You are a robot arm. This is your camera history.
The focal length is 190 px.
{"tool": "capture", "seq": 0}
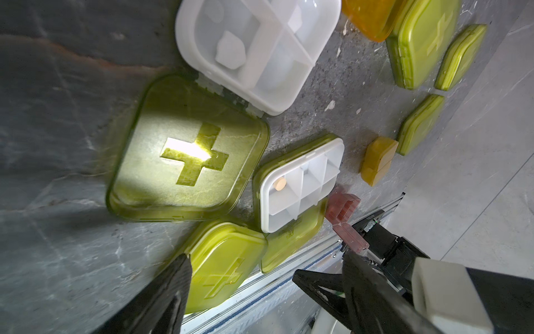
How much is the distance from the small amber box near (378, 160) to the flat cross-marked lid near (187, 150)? 9.1 inches
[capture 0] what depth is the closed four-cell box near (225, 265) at 5.3 inches
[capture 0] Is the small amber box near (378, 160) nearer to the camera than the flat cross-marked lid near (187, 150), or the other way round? the flat cross-marked lid
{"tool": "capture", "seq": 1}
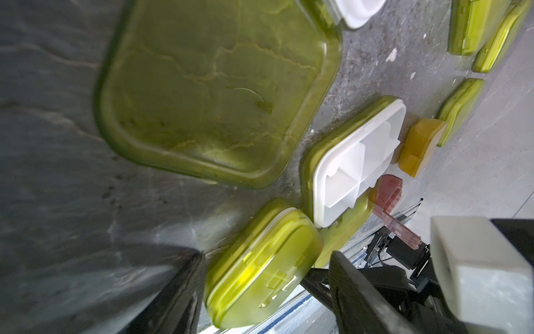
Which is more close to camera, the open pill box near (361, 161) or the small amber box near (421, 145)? the open pill box
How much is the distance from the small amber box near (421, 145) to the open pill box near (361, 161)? 5.6 inches
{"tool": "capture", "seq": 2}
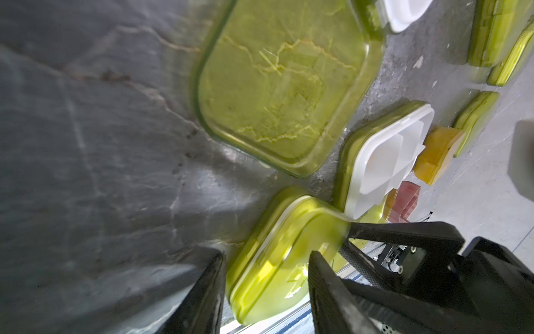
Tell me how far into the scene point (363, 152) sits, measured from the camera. 4.3 inches
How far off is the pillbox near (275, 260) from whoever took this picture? 3.5 inches
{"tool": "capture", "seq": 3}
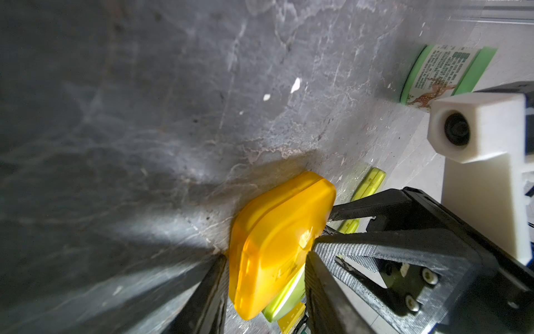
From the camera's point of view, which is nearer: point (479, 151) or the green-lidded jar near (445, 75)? point (479, 151)
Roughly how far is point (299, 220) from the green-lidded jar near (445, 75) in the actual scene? 7.9 inches
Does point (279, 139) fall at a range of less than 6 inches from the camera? yes
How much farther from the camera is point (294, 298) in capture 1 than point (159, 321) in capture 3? 5.1 inches
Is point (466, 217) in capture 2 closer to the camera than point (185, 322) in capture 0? no
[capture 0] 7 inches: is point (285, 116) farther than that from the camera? no
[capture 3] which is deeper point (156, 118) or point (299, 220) point (299, 220)
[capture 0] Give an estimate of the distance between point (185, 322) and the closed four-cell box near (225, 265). 3.8 inches
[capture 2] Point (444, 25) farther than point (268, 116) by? 2.1 inches
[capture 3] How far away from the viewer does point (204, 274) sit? 3.5 inches
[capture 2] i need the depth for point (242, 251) 3.9 inches
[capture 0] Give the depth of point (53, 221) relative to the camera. 3.1 inches
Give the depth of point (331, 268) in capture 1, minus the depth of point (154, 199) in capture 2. 1.1 inches
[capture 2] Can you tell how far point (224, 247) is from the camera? 3.6 inches
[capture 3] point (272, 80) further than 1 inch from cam yes
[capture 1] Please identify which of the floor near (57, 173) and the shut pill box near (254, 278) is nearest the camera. the floor
